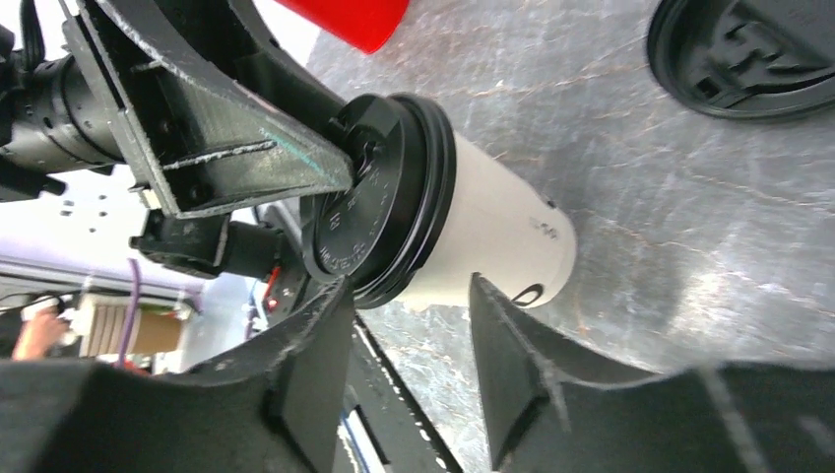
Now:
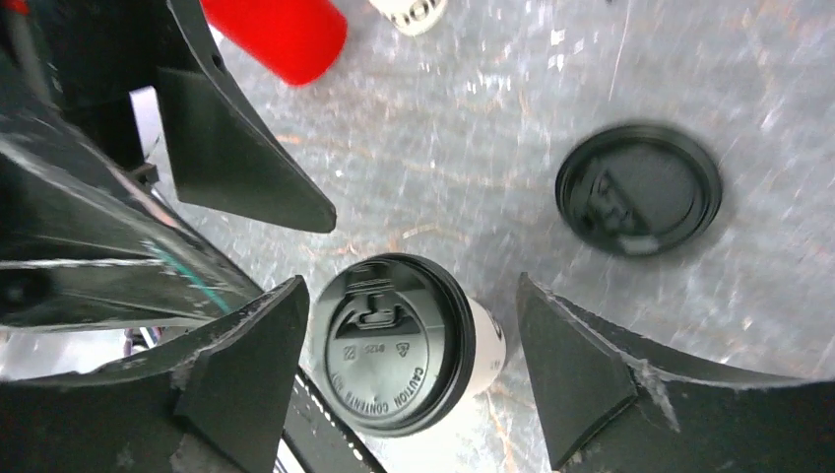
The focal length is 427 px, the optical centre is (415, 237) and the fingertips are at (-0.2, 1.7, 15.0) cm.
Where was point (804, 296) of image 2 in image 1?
out of view
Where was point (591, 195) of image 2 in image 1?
[711, 46]
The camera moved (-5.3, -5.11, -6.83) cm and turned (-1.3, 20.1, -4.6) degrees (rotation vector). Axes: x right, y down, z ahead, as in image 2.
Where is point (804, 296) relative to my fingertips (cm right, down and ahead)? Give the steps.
Same point in image 1: out of view, so can't triangulate
Estimated depth ≈ 22.2 cm
Right of the camera ≈ 20.5 cm
Down from the camera ≈ 3.1 cm
From the fingertips = (right, down, depth) - fingertips = (20.5, 3.1, 22.2) - (-0.2, 1.7, 15.0) = (20.7, 1.4, 7.2) cm
If I closed now, would that point be between the fingertips? no
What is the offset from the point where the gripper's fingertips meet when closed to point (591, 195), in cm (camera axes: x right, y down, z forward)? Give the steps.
Same point in image 1: (711, 46)
Lens distortion: small
With the camera's turn undone = (711, 46) rotated by (1.3, -20.1, 4.6) degrees = (540, 81)
Disparity in y = 81 - 195 = -114 px
Pixels from centre = 81 - 237 = -156 px
Depth = (focal length × move down - pixels from centre × move ahead) / disparity = (427 × (-5.11) - (-156) × (-6.83)) / (-114) = (-2181.97 - 1065.48) / (-114) = -3247.45 / (-114) = 28.5 cm
Right of the camera = (x - centre x) × depth / focal length = (591 - 415) × 28.5 / 427 = 11.7 cm
Down from the camera = (y - centre y) × depth / focal length = (195 - 237) × 28.5 / 427 = -2.8 cm
From the fingertips = (right, down, depth) - fingertips = (11.7, -2.8, 28.5) - (-0.2, 1.7, 15.0) = (11.9, -4.5, 13.5) cm
If I closed now, would that point be between the fingertips? no
